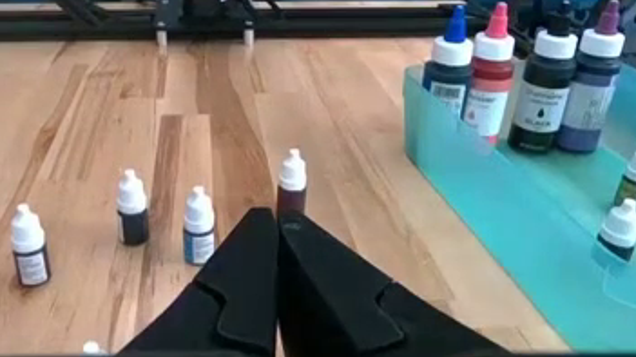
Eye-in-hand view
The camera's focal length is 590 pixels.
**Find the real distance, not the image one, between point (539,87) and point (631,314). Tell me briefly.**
Straight line: 229 mm.

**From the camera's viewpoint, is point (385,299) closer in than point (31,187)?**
Yes.

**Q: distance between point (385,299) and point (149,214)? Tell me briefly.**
Estimated: 339 mm.

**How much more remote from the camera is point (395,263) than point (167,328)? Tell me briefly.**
Point (395,263) is 308 mm farther back.

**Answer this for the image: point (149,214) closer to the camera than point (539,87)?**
Yes.

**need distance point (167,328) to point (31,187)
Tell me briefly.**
Looks like 391 mm.

